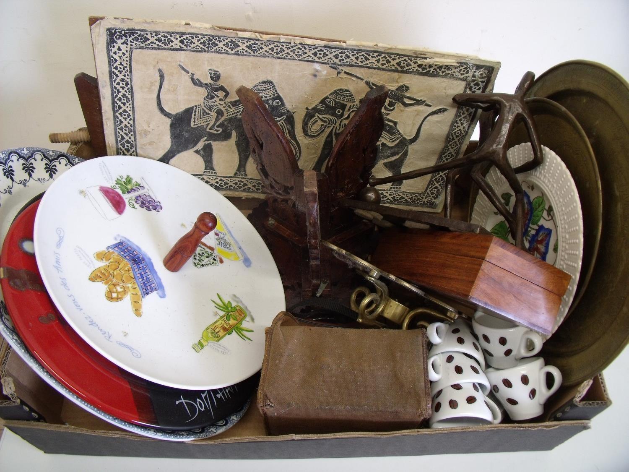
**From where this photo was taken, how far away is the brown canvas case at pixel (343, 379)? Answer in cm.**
I'd say 59.2 cm.

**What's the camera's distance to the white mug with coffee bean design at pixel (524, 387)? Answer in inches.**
About 24.8 in.

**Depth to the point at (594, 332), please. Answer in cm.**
About 60.6 cm from the camera.

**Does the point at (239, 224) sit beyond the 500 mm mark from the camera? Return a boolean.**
True

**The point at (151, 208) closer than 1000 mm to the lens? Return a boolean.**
True

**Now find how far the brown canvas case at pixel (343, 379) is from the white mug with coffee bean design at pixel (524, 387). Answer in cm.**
Around 20.5 cm.

